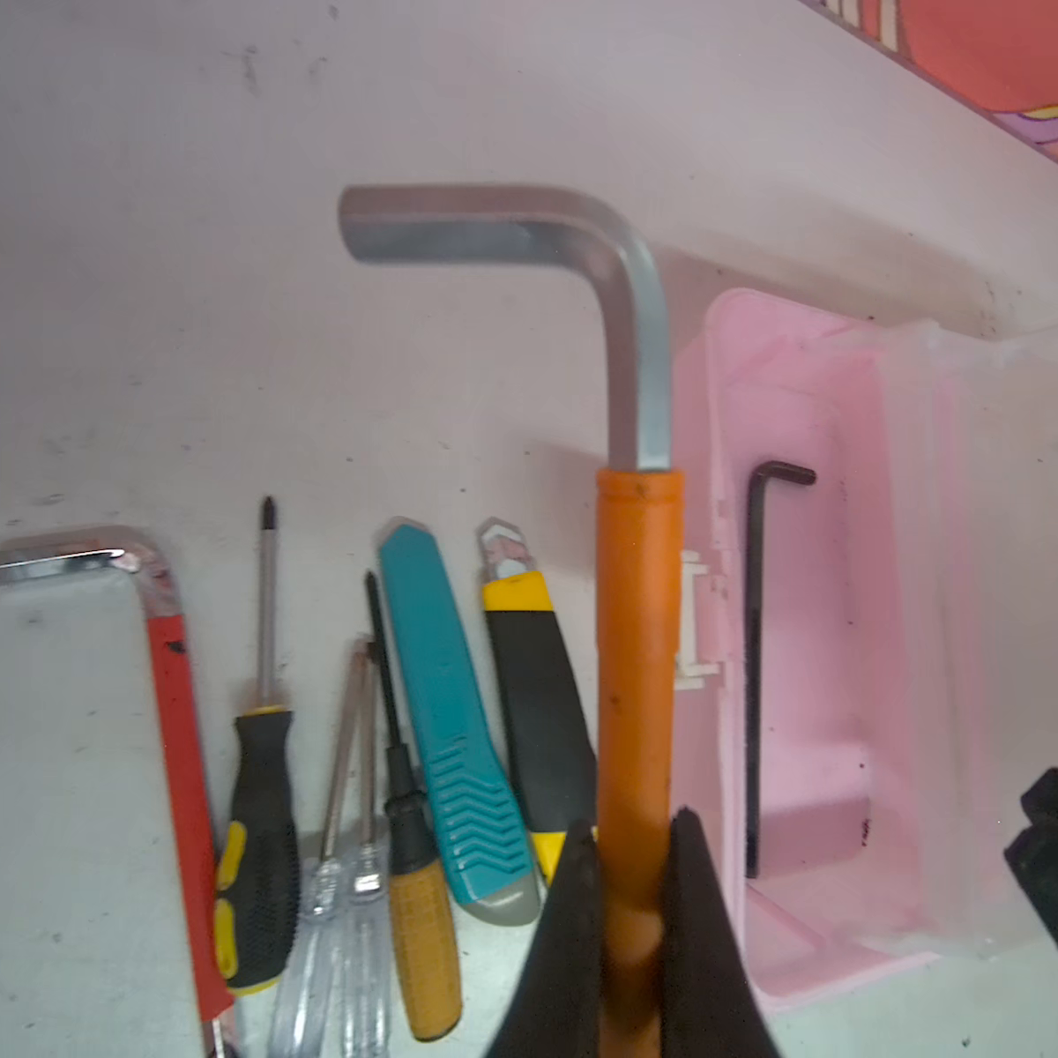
Given that the teal knife at 448,715 won't move, must the orange-sleeved hex key at 635,640 go left or right to reach it?
Options: right | left
left
From this view, does the teal knife at 448,715 appear wider than 0.07 metres?
Options: No | Yes
No
Toward the orange-sleeved hex key at 635,640: must the red-sleeved hex key at 178,733 shift left or right in the frame?
Options: right | left
right
Toward which side of the frame must the yellow-black knife at 535,696 be moved to get to the red-sleeved hex key at 178,733? Say left or right.
Options: right | left
left
What is the depth of the teal knife at 448,715 relative to the orange-sleeved hex key at 635,640, as seen from the camera: closer or farther?
Options: farther | closer
farther
Is the orange-sleeved hex key at 635,640 supposed to come closer to the camera or go farther from the camera to get to the yellow-black knife at 535,696?
Options: closer | farther
farther
The red-sleeved hex key at 178,733 is fixed. To meet it, should the orange-sleeved hex key at 635,640 go farther from the camera or closer to the camera? Reply with one of those two words.
Options: farther | closer
farther
